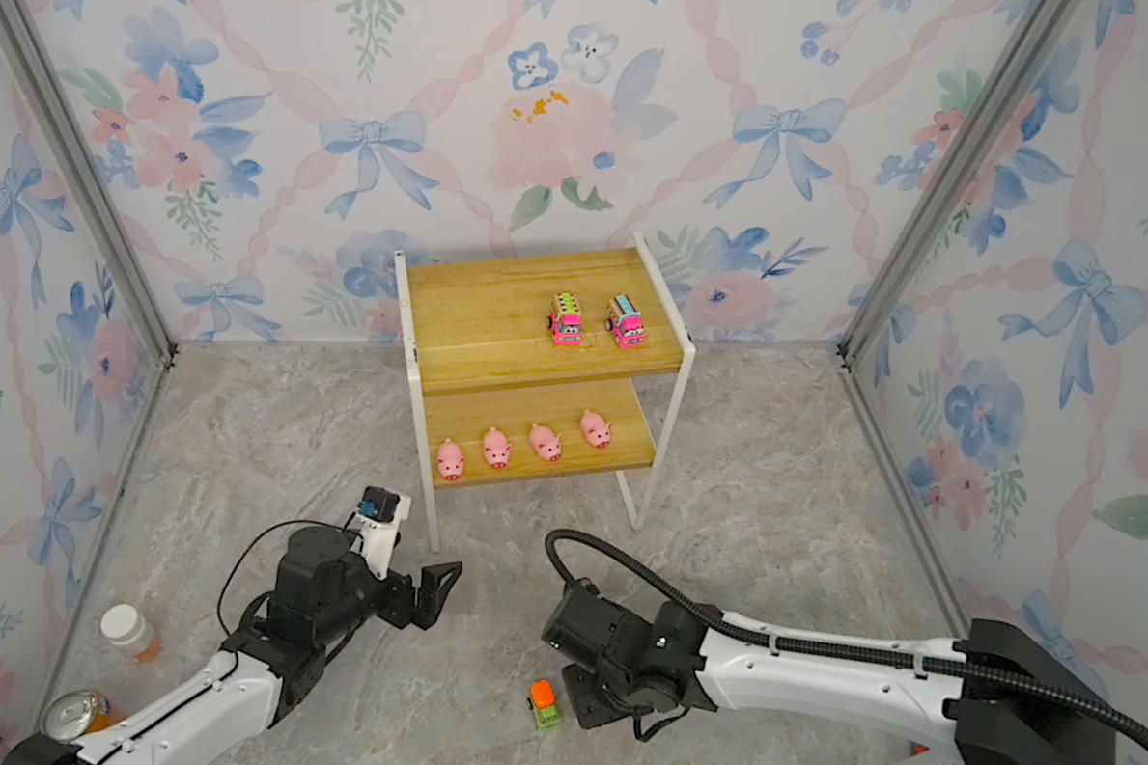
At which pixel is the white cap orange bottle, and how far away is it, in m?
(122, 625), 0.838 m
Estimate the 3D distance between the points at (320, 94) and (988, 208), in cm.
88.9
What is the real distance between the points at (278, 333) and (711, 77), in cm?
77.4
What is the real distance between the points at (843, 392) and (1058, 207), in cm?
41.3
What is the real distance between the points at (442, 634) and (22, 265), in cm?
69.2
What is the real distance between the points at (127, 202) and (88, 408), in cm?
30.4
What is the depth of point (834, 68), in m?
0.900
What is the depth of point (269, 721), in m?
0.618
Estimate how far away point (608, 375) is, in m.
0.754
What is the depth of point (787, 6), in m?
0.847
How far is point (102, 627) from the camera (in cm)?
83.4
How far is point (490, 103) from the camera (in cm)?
94.3
